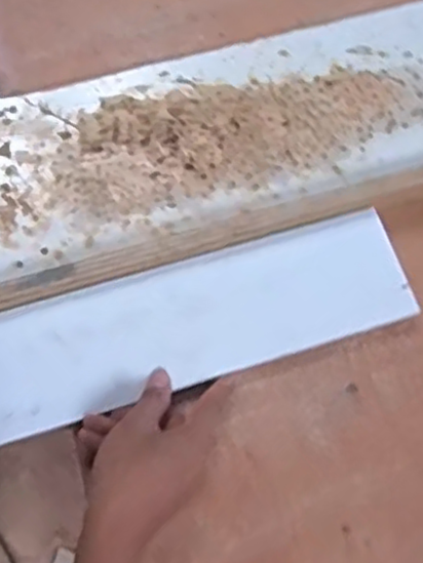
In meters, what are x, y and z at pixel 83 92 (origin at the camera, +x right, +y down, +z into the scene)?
(-0.129, -0.190, 0.679)

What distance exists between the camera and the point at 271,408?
63.5cm

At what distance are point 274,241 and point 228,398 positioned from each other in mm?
143

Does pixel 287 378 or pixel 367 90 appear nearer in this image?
pixel 287 378

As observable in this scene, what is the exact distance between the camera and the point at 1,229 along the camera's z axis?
632 millimetres

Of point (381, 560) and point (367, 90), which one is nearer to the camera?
point (381, 560)

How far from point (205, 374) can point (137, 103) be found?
0.273 metres

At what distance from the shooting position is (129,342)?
0.610 meters

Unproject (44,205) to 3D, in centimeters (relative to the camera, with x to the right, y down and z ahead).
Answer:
(-15.7, -7.1, 64.4)

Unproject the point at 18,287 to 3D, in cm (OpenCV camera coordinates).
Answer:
(-16.5, 0.5, 59.6)

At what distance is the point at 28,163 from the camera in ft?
2.139

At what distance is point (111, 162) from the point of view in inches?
26.24

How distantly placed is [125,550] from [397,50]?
0.552m

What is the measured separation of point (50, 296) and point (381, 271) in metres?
0.298

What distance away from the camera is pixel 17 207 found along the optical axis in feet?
2.095

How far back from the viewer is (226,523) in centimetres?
60.7

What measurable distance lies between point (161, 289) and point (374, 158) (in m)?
0.255

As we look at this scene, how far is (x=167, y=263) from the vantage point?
62.5cm

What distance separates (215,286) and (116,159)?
15.8cm

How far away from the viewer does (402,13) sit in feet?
2.515
